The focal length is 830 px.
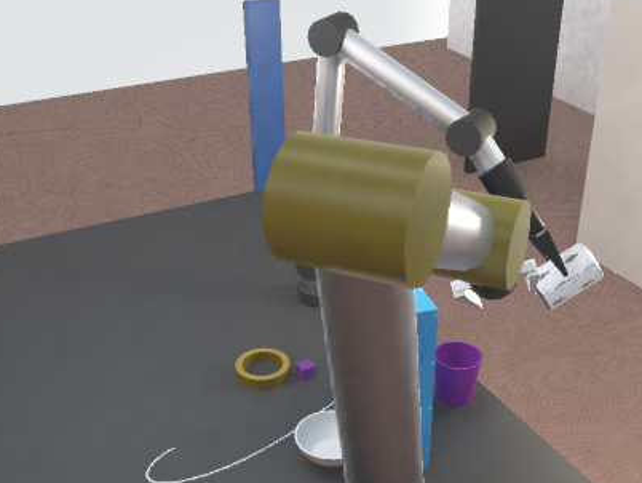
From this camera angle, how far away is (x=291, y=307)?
172.9 cm

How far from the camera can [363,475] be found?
2.411 ft

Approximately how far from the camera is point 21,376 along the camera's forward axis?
1525 mm

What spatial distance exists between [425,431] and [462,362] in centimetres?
23.2

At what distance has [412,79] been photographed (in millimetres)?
1448

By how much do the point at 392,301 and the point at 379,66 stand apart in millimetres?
914

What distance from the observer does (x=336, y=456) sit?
1316mm

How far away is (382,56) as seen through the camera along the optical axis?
57.37 inches

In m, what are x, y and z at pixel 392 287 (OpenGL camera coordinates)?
(0.051, -0.033, -0.600)

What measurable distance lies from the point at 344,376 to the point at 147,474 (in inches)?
28.87

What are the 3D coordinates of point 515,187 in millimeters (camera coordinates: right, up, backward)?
(330, 91, -1424)

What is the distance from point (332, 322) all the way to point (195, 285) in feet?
4.008

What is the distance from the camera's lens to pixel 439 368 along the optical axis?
4.595 ft

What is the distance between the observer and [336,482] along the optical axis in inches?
50.01
